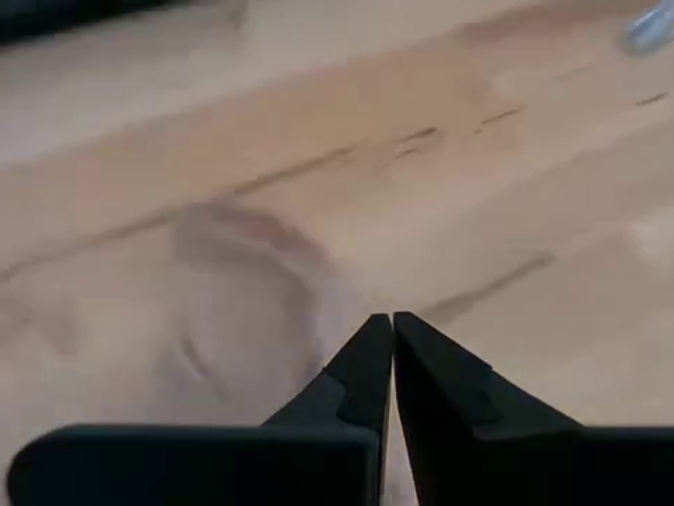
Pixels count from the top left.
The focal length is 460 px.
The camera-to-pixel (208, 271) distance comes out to 19.3 cm.
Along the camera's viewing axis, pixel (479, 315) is 20.5 cm out.
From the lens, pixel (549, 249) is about 21.6 cm away.
